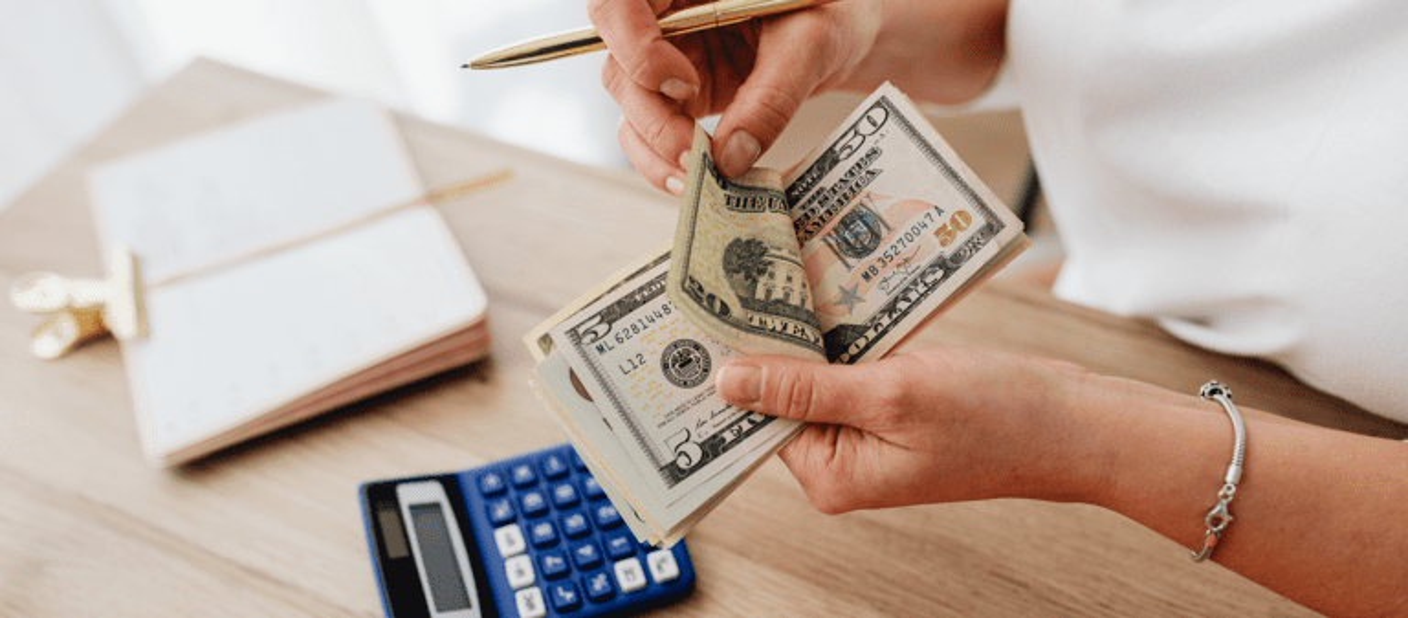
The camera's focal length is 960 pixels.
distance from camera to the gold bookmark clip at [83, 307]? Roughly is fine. 389 millimetres
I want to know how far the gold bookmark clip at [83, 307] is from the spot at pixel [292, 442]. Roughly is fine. 109 millimetres
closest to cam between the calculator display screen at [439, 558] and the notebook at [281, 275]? the calculator display screen
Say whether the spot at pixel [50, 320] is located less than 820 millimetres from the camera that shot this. yes
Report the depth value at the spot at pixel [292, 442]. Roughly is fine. 369 millimetres
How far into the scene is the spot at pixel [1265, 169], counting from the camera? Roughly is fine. 350 millimetres
